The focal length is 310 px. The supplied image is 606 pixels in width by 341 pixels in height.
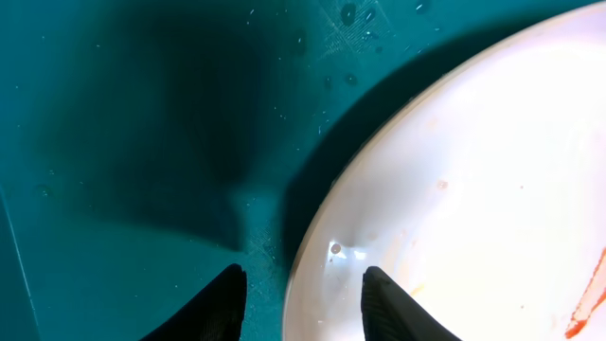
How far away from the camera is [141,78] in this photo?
8.2cm

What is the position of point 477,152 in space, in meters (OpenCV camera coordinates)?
(0.055, -0.006, 0.097)

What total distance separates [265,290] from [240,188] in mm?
42

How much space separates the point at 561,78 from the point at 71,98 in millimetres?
142

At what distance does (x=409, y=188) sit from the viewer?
97 mm

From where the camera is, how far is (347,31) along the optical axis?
0.084 metres

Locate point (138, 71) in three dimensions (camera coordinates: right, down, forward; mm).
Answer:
(-44, -27, 82)

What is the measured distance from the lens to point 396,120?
0.295 feet

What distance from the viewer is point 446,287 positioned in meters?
0.114

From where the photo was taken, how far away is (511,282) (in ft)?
0.383

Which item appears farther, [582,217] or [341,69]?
[582,217]

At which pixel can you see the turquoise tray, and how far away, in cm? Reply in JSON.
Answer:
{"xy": [142, 142], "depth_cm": 8.8}

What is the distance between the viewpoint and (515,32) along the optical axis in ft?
0.295

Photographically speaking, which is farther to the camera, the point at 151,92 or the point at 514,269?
the point at 514,269

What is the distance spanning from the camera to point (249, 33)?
8.1cm

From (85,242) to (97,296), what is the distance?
0.022 meters

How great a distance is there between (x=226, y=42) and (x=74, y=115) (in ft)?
0.153

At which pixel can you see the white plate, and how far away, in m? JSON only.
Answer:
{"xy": [473, 189], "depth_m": 0.101}
